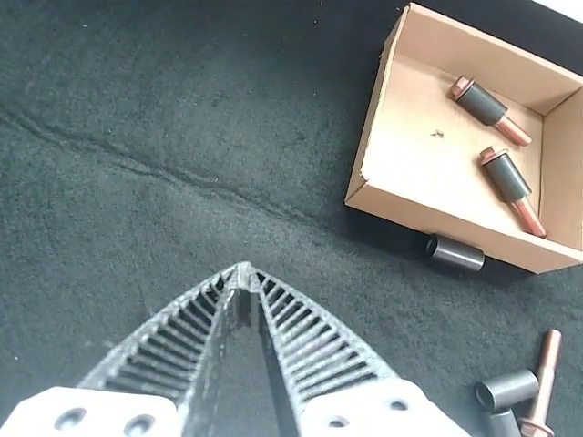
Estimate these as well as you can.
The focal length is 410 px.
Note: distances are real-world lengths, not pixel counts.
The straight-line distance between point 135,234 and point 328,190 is 0.122 metres.
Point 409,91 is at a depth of 0.301 metres.
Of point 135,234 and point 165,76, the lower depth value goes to point 135,234.
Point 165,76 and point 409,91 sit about 0.171 metres from each other.
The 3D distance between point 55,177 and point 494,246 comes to 0.264 metres.
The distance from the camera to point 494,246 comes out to 0.253 metres.
